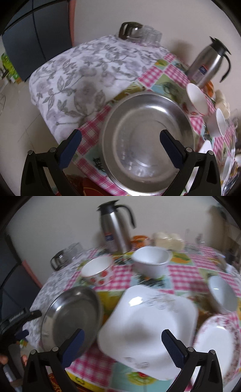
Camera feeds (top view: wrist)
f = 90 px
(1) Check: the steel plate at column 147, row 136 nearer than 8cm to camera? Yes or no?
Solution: no
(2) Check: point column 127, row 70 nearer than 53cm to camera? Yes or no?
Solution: yes
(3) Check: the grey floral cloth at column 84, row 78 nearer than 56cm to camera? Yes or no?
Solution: yes
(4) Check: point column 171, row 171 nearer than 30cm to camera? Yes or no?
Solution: yes
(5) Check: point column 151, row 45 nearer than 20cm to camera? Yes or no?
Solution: no
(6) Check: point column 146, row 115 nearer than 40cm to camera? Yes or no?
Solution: yes
